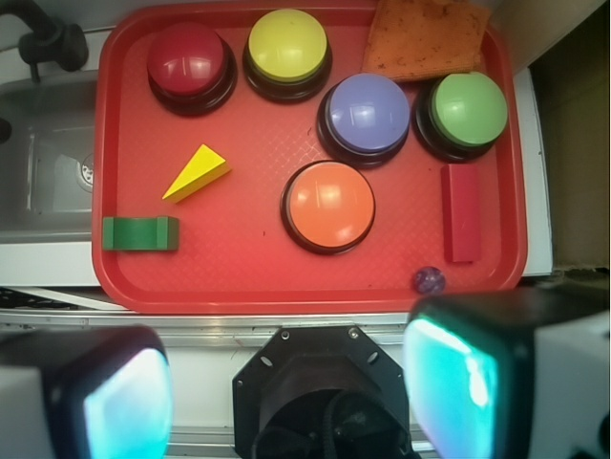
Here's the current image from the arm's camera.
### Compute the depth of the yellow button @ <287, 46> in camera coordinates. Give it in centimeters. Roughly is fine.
I'd estimate 27 cm.

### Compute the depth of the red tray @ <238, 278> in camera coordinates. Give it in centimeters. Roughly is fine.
I'd estimate 29 cm.

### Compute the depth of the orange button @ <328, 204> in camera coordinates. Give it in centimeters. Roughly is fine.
I'd estimate 26 cm.

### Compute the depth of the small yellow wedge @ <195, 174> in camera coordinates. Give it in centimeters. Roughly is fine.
I'd estimate 27 cm.

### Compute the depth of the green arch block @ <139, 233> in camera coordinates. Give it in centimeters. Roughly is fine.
I'd estimate 28 cm.

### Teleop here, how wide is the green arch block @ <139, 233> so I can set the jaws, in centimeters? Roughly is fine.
3 cm, roughly.

